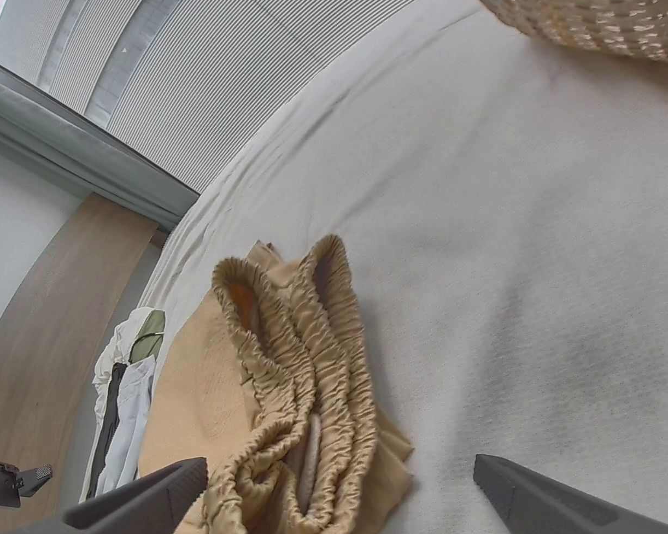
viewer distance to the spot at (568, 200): 9.8 centimeters
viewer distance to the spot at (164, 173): 125.4 centimeters
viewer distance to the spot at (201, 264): 49.9 centimeters
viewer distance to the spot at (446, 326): 11.1 centimeters
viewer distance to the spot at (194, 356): 21.3 centimeters
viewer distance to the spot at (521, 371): 8.0 centimeters
